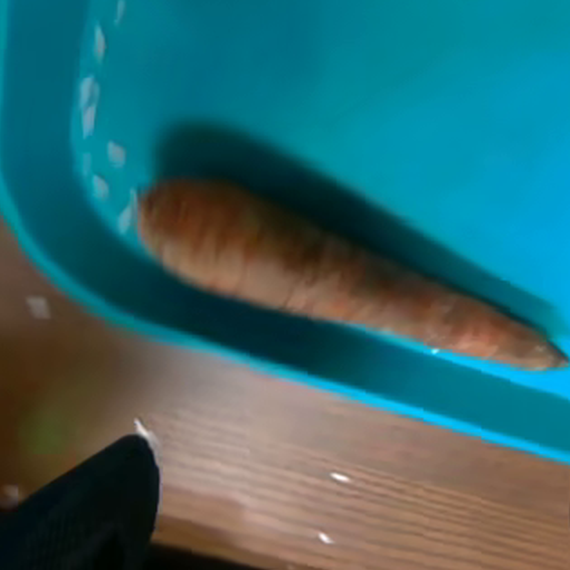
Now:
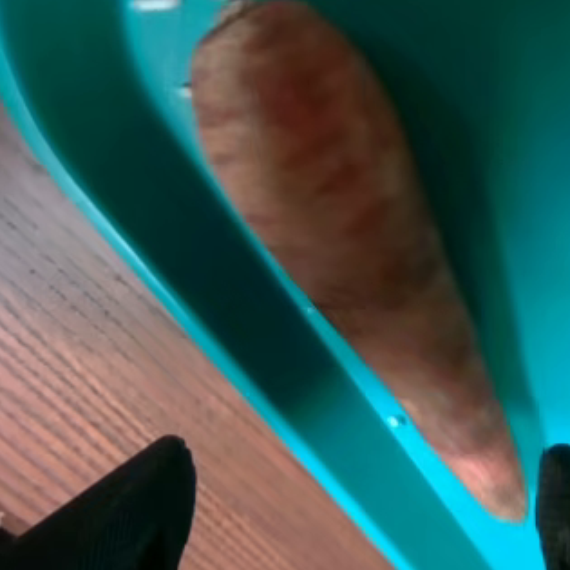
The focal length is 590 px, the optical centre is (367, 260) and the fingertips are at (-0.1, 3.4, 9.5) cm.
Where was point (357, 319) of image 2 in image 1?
[301, 299]
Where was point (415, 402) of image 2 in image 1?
[388, 325]
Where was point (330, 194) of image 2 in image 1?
[224, 250]
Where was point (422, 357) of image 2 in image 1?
[358, 295]
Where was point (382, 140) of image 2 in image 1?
[236, 207]
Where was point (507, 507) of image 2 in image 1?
[531, 358]
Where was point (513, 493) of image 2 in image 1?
[521, 345]
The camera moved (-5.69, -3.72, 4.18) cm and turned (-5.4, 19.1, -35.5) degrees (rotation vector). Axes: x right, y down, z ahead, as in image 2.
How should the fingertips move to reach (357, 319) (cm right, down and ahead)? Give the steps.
In image 1: (301, 299)
Lens distortion: small
With the camera's turn undone = (301, 299) rotated by (5.4, -19.1, 35.5) degrees = (105, 134)
Parallax in x = 105 - 357 = -252 px
Pixels from centre = 105 - 367 = -262 px
Depth = (focal length * move right - pixels from centre * move ahead) / parallax = (590 * (-5.69) - (-262) * 4.18) / (-252) = (-3357.1 - (-1095.16)) / (-252) = -2261.94 / (-252) = 9.0 cm
Right of the camera = (x - centre x) * depth / focal length = (357 - 367) * 9.0 / 590 = -0.2 cm
Down from the camera = (y - centre y) * depth / focal length = (319 - 260) * 9.0 / 590 = 0.9 cm
From the fingertips = (right, down, depth) - fingertips = (-0.2, 0.9, 9.0) - (-0.1, 3.4, 9.5) = (-0.1, -2.5, -0.5) cm
Is that point where the fingertips would close? no
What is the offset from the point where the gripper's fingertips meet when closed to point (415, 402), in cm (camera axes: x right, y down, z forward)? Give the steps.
In image 1: (388, 325)
Lens distortion: small
With the camera's turn undone = (388, 325) rotated by (5.4, -19.1, 35.5) degrees = (172, 213)
Parallax in x = 172 - 415 = -243 px
Pixels from centre = 172 - 367 = -195 px
Depth = (focal length * move right - pixels from centre * move ahead) / parallax = (590 * (-5.69) - (-195) * 4.18) / (-243) = (-3357.1 - (-815.1)) / (-243) = -2542 / (-243) = 10.5 cm
Right of the camera = (x - centre x) * depth / focal length = (415 - 367) * 10.5 / 590 = 0.9 cm
Down from the camera = (y - centre y) * depth / focal length = (402 - 260) * 10.5 / 590 = 2.5 cm
From the fingertips = (right, down, depth) - fingertips = (0.9, 2.5, 10.5) - (-0.1, 3.4, 9.5) = (1.0, -0.9, 1.0) cm
Is that point where the fingertips would close? maybe
